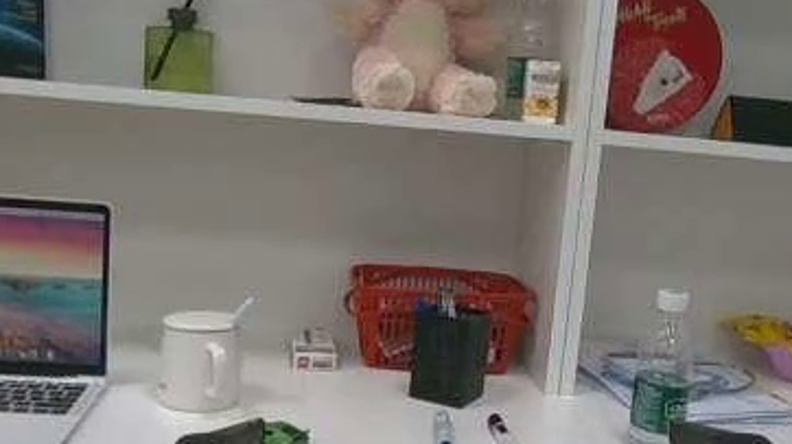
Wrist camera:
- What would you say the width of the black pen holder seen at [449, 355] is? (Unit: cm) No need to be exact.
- From the image, the width of the black pen holder seen at [449, 355] is estimated at 9 cm.
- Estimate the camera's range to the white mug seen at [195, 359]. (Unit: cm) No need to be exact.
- The white mug seen at [195, 359] appears at a camera distance of 89 cm.
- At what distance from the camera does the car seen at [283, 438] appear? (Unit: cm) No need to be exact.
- By my estimate, the car seen at [283, 438] is 81 cm from the camera.
